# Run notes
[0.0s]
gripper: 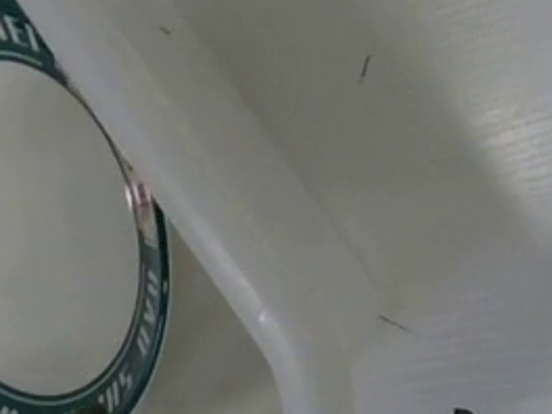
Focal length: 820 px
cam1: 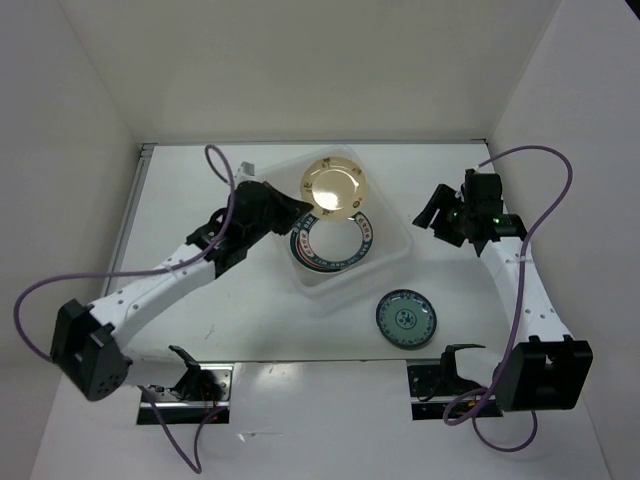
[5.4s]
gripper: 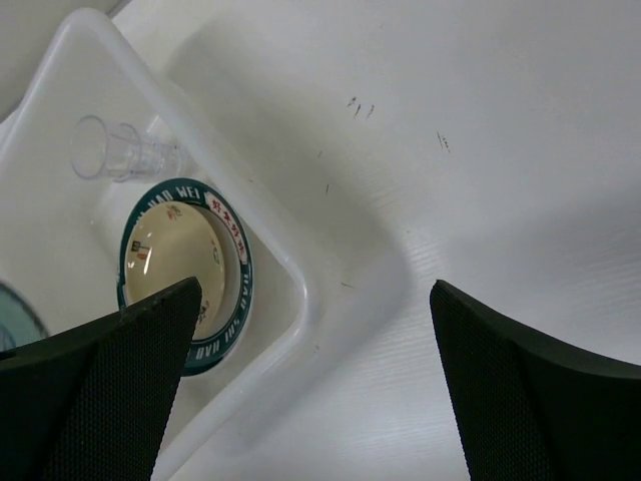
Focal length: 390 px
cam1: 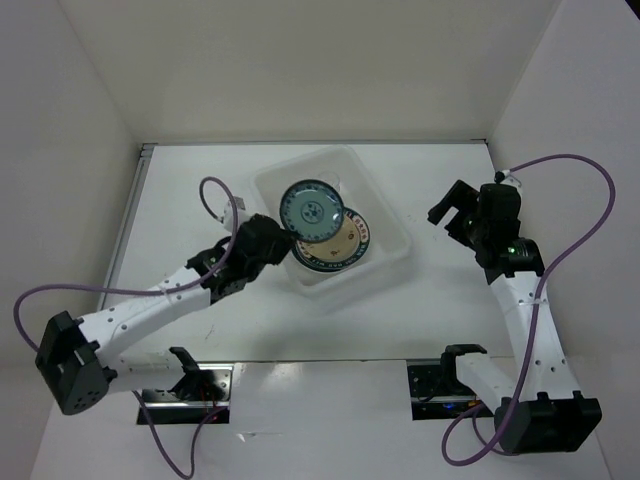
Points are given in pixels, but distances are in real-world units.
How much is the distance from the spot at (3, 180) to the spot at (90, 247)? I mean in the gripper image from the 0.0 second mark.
About 0.058 m.

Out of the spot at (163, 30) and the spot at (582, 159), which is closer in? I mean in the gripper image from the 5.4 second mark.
The spot at (582, 159).

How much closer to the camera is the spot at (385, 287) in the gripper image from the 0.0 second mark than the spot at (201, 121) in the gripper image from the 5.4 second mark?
0.134 m.

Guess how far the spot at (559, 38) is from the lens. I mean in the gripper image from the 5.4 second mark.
About 0.303 m.

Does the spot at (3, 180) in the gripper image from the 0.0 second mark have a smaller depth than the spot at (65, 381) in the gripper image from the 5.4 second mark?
No.

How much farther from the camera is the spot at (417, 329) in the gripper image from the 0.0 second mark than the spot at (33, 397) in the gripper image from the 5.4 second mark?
0.246 m.

